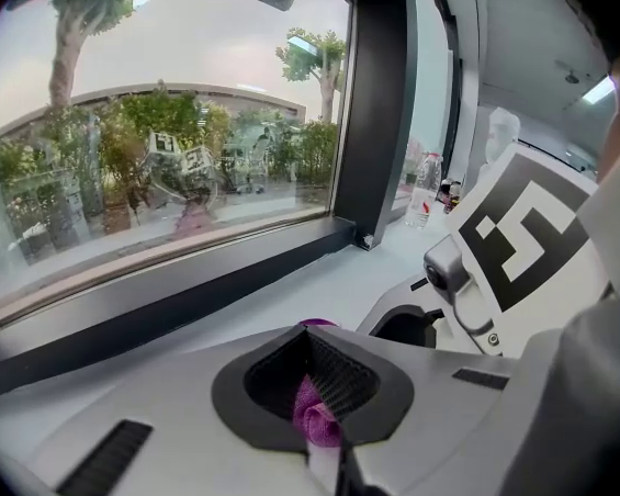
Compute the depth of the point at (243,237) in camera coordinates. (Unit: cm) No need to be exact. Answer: Roughly 26 cm.
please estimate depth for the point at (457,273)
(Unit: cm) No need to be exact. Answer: 7 cm or so.
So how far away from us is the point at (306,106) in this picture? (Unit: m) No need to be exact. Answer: Roughly 0.25 m.
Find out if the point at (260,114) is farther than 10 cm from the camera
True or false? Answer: True
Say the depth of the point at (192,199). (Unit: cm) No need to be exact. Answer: It's about 20 cm away.
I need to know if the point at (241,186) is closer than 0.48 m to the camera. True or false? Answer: True
